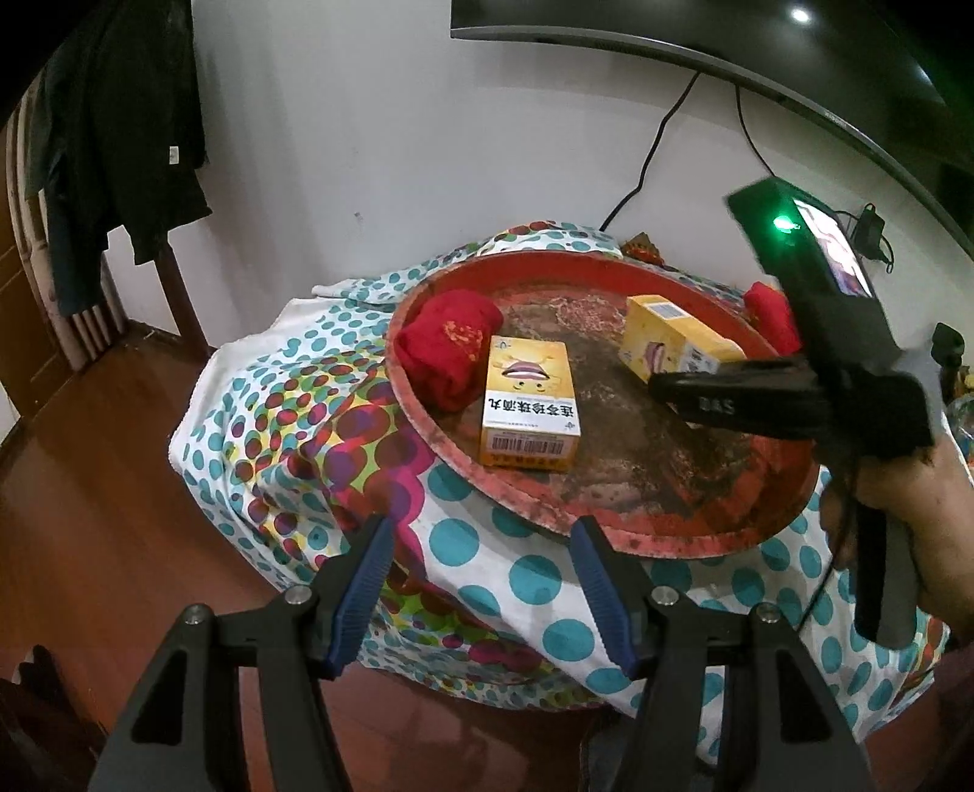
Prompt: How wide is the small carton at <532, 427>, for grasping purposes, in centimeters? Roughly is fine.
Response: 5

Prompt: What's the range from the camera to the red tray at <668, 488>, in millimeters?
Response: 198

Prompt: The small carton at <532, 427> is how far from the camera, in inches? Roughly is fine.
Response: 7

